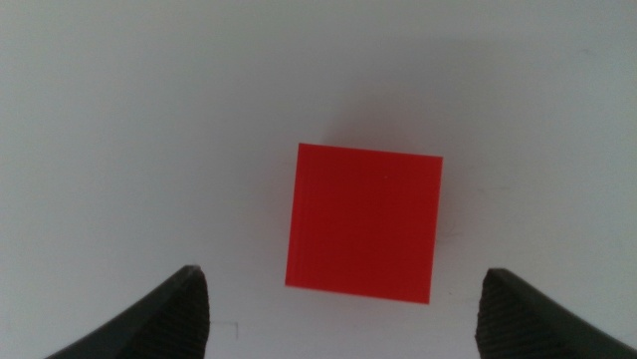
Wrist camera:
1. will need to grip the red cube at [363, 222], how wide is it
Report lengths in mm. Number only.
50
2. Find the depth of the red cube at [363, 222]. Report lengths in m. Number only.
0.155
